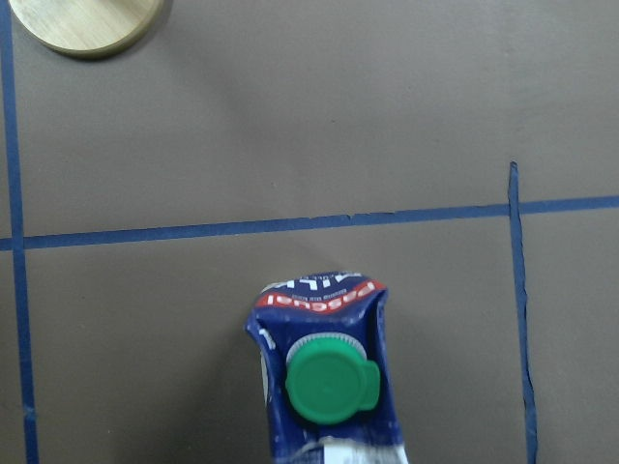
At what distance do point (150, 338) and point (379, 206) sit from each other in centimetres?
21.2

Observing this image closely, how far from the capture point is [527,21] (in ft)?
1.200

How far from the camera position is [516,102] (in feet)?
1.197

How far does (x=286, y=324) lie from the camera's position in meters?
0.181

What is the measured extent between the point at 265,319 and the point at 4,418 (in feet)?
1.010

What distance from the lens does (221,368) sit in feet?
1.182

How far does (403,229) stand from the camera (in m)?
0.363

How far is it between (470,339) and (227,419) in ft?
0.672

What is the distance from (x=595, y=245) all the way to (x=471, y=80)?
6.58 inches

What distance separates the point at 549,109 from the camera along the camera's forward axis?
14.37 inches

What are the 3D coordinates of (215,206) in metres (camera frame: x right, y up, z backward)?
(-0.076, 0.023, -0.362)

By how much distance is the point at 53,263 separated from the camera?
36.0cm

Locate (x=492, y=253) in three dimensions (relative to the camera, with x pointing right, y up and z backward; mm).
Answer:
(148, -15, -363)

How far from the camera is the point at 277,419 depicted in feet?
0.592

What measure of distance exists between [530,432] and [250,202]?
292 mm

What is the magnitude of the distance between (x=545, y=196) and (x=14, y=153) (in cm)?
42.9

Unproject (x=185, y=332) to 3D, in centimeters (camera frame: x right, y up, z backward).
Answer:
(-10.0, -7.8, -36.0)

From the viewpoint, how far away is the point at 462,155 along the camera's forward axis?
14.32 inches
